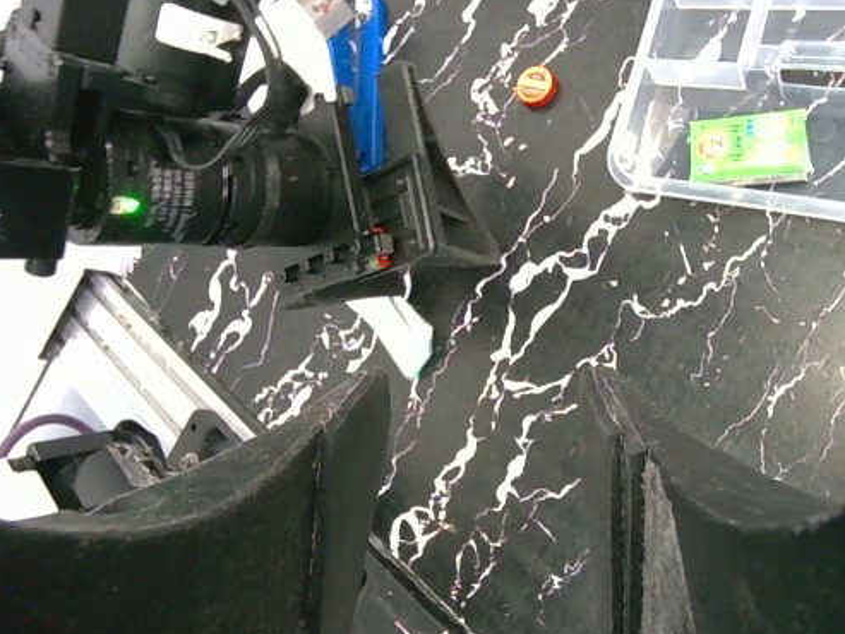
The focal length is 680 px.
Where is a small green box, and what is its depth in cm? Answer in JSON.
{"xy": [736, 151], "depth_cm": 33.6}
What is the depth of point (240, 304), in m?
0.514
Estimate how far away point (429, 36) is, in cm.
48.1
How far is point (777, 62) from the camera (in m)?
0.350
